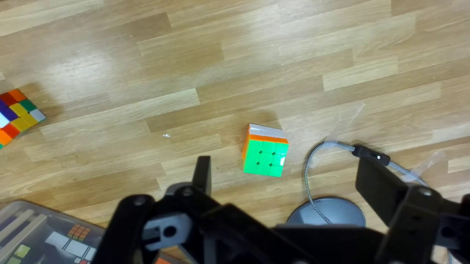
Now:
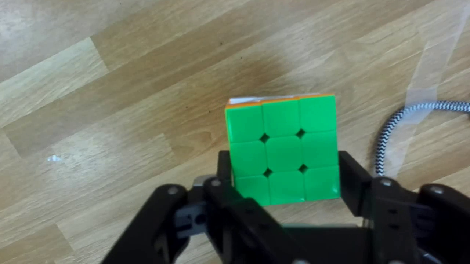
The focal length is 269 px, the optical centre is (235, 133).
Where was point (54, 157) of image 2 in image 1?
[166, 134]
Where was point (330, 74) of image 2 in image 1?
[297, 123]
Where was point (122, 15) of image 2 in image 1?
[212, 82]
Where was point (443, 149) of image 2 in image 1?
[336, 160]
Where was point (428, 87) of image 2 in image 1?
[336, 135]
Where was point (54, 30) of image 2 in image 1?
[179, 82]
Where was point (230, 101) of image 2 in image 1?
[250, 127]
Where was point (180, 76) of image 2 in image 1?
[232, 111]
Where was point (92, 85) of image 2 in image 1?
[191, 108]
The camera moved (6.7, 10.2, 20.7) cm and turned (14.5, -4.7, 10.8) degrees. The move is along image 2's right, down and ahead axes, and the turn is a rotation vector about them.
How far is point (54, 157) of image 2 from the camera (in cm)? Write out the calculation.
Same point in image 1: (166, 134)
Lens distortion: small
With the camera's turn undone = (166, 134) rotated by (-14.5, 4.7, -10.8) degrees = (195, 214)
Shift in x = 195 - 54 = 141 px
Pixels from centre = 195 - 235 = -40 px
Depth = (focal length × move right - pixels from centre × move ahead) / shift = (269 × 6.7 - (-40) × 20.7) / 141 = (1802.3 - (-828)) / 141 = 2630.3 / 141 = 18.7 cm
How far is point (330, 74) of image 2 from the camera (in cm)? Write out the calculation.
Same point in image 1: (297, 123)
Lens distortion: small
With the camera's turn undone = (297, 123) rotated by (-14.5, 4.7, -10.8) degrees = (325, 178)
Shift in y = 178 - 74 = 104 px
Pixels from centre = 178 - 133 = 45 px
Depth = (focal length × move down - pixels from centre × move ahead) / shift = (269 × 10.2 - 45 × 20.7) / 104 = (2743.8 - 931.5) / 104 = 1812.3 / 104 = 17.4 cm
